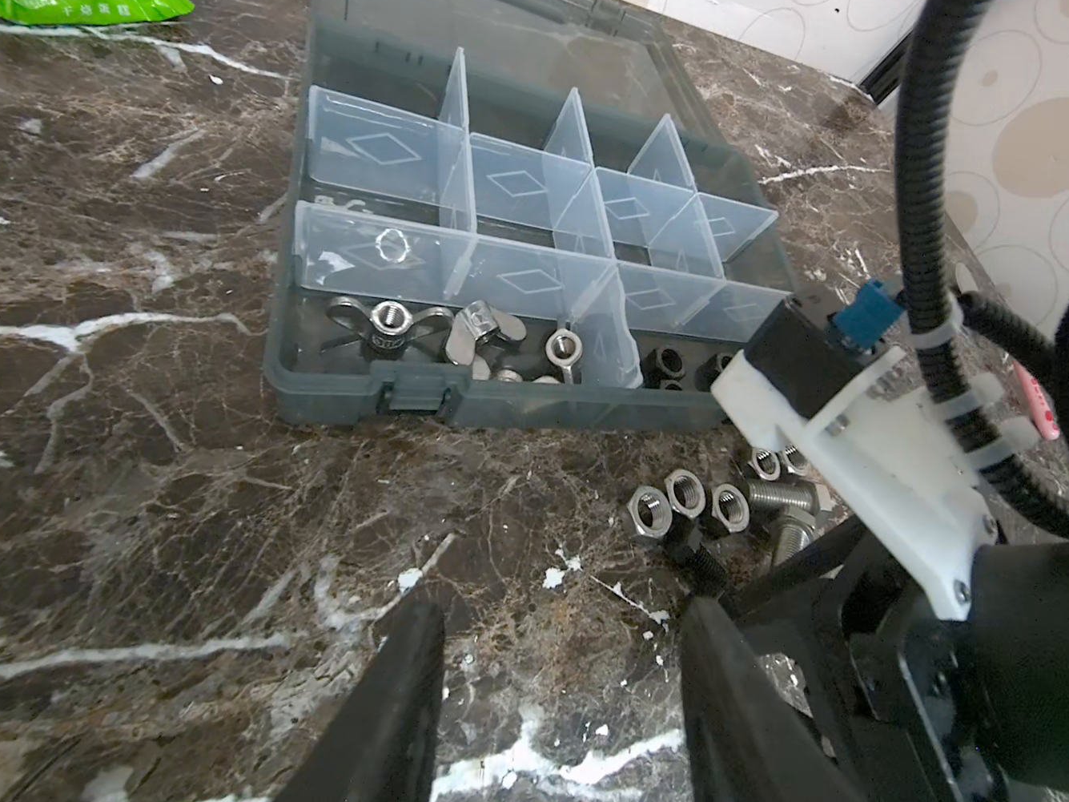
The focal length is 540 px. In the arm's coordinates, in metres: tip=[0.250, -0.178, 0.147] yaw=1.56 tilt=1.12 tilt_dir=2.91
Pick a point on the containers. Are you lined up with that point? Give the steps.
Containers: pixel (512, 181)
Going straight down, the gripper lands at: (394, 687)
Gap right in the picture ≈ 0.020 m
Gap up in the picture ≈ 0.224 m
Picture right, in the arm's axes = (cos(yaw), sin(yaw)) = (cos(1.56), sin(1.56)) = (0.011, 1.000)
Picture up, in the arm's axes = (-sin(yaw), cos(yaw)) = (-1.000, 0.011)
Move = gap right × picture right + gap up × picture up = 0.020 × (0.011, 1.000) + 0.224 × (-1.000, 0.011) = (-0.224, 0.022) m
Goal = tip + move = (0.250, -0.178) + (-0.224, 0.022) = (0.026, -0.156) m
Distance to move = √((-0.224)² + 0.022²) = 0.225 m
Lined up (within 0.02 m)? 0.225 ≥ 0.02, so no
